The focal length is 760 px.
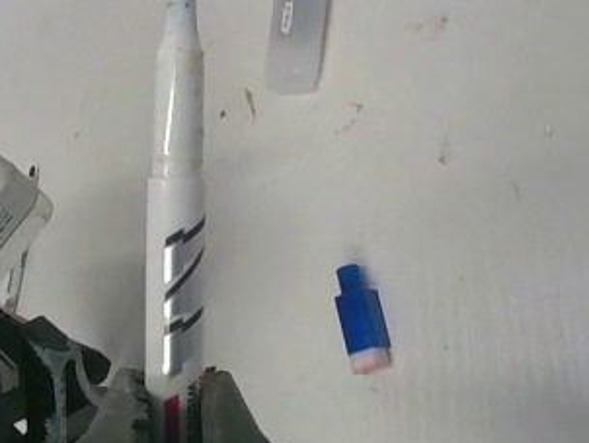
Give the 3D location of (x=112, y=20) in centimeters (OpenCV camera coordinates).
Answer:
(-9.8, -10.8, 41.1)

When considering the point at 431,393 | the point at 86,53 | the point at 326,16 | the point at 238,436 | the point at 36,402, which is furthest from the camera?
the point at 86,53

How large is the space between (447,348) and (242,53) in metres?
0.162

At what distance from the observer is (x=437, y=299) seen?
27.6cm

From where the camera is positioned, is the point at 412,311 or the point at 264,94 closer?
the point at 412,311

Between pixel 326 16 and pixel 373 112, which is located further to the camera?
pixel 326 16

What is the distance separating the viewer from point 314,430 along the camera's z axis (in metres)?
0.298

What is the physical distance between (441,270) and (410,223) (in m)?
0.022

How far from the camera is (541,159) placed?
0.262m

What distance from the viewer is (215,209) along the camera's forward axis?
0.347 meters

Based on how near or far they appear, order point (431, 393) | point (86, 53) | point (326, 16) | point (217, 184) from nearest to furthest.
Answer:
point (431, 393)
point (326, 16)
point (217, 184)
point (86, 53)

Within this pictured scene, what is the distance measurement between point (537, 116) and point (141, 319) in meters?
0.201

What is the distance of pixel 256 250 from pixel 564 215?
12.6cm

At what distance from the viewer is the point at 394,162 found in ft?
0.966

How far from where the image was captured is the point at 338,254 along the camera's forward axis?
0.303 metres

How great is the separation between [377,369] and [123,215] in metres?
0.168

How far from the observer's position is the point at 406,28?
0.300 meters

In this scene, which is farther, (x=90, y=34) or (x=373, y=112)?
(x=90, y=34)

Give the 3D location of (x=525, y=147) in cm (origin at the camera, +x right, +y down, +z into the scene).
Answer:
(7.5, -2.4, 26.6)

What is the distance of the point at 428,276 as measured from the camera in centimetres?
27.9

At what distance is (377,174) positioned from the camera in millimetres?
298

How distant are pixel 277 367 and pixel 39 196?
0.439 feet

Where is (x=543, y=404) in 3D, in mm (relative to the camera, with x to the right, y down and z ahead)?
(78, 59, 249)
